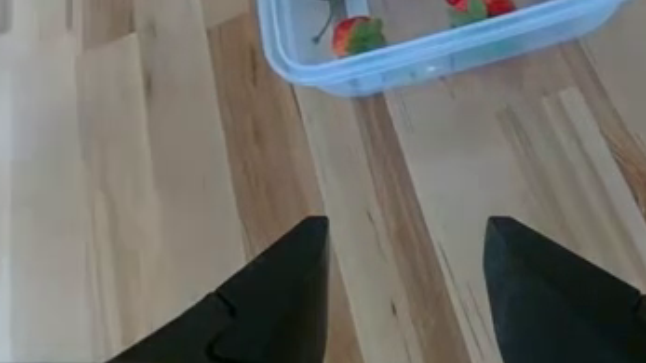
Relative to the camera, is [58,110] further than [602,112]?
Yes

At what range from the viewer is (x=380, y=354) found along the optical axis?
0.856 ft

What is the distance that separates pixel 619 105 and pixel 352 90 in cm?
12.4

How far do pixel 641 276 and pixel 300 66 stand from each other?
0.549 feet

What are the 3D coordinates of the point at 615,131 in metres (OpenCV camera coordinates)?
(0.130, -0.022, 0.258)

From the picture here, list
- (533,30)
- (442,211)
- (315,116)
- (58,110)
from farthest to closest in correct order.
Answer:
(58,110), (315,116), (442,211), (533,30)

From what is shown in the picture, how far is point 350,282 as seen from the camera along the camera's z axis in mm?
275

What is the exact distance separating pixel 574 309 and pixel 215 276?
24.2 cm

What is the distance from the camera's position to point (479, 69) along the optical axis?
28.8 cm

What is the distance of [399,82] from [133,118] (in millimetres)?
155

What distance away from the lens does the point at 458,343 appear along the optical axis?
252mm

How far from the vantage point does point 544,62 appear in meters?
0.28

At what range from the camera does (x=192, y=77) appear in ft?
1.13

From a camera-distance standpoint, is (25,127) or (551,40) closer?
(551,40)

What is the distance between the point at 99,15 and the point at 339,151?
195 millimetres

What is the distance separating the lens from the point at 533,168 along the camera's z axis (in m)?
0.26

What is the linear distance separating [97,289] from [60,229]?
0.04m

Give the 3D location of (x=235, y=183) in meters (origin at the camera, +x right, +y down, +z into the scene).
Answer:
(-0.044, 0.001, 0.311)

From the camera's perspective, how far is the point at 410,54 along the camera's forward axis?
0.25 metres

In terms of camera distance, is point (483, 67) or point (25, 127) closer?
point (483, 67)

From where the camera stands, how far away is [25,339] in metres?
0.32

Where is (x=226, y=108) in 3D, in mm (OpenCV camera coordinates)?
(-52, -40, 328)

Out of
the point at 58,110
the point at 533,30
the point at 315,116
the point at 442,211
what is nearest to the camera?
the point at 533,30
